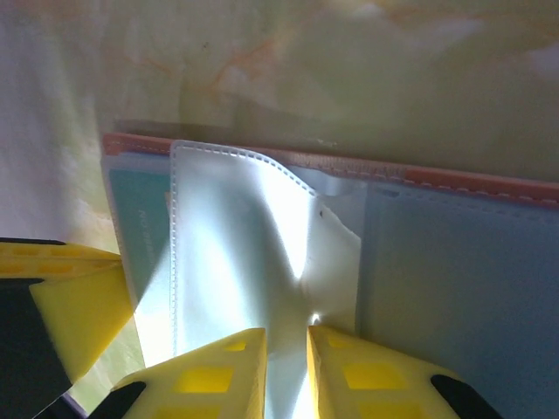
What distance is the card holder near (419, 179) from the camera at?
6.5 centimeters

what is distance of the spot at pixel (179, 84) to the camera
9.5 centimeters

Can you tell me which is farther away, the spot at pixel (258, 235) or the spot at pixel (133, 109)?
the spot at pixel (133, 109)

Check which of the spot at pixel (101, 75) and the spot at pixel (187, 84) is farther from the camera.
the spot at pixel (101, 75)

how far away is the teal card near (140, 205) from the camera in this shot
10.6 centimeters

